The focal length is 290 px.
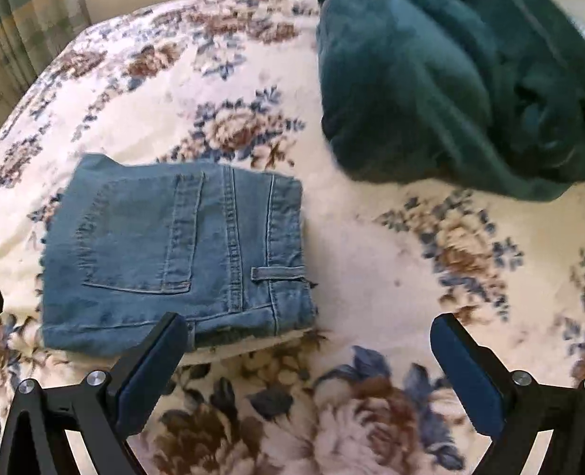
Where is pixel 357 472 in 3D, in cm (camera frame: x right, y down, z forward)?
(6.4, 25.2, 22.6)

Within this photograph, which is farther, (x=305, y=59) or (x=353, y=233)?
(x=305, y=59)

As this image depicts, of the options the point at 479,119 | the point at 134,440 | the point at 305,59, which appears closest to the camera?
the point at 134,440

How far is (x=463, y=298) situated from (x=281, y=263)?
24.5 centimetres

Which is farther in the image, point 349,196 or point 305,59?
point 305,59

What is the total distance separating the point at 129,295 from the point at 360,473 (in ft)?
0.973

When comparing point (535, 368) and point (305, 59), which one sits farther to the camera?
point (305, 59)

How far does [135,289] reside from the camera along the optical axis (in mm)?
235

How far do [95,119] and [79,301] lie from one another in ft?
1.479

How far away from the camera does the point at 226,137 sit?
437mm

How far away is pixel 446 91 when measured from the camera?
0.310 metres

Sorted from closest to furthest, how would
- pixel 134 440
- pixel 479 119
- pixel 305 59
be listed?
pixel 134 440, pixel 479 119, pixel 305 59

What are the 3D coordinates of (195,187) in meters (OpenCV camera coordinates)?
(-0.104, -0.053, 0.294)

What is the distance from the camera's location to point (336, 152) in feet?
1.275

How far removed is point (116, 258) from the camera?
9.83 inches

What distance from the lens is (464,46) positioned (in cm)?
33.3

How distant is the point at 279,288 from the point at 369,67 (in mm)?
295

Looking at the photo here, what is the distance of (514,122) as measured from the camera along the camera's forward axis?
1.020 ft

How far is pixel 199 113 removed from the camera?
1.525ft

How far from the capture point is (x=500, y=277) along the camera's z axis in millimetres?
334

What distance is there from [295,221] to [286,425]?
0.219 meters

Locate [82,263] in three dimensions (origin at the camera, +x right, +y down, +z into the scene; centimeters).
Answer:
(-21.8, 2.9, 24.0)

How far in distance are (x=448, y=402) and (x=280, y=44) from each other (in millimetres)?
759
